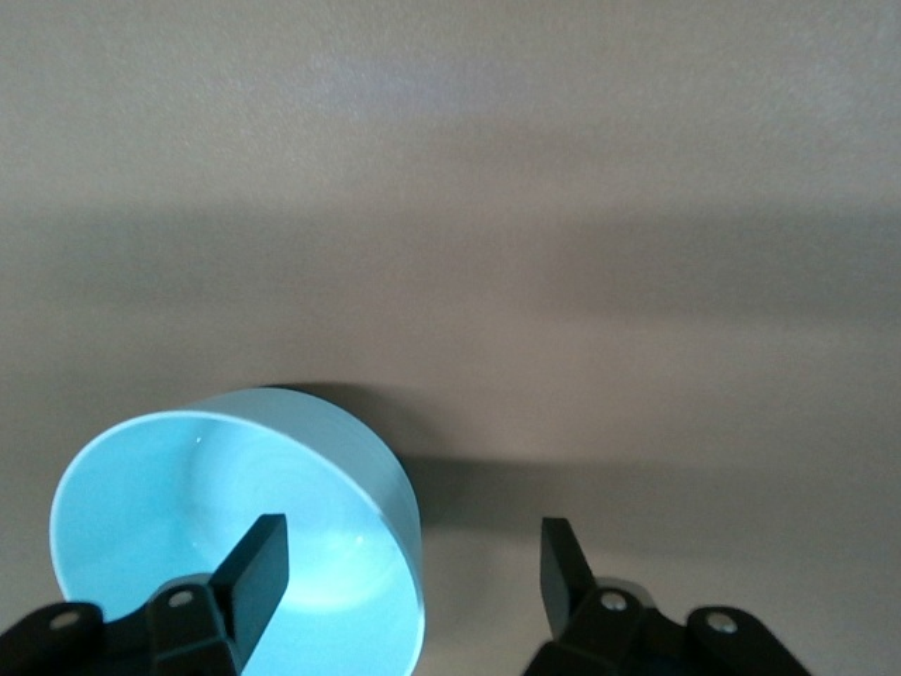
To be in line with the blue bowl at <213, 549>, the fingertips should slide 8.1 cm left.
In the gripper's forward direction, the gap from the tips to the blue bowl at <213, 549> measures 4.0 cm.
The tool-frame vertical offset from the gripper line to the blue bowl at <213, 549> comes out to 2.5 cm down.
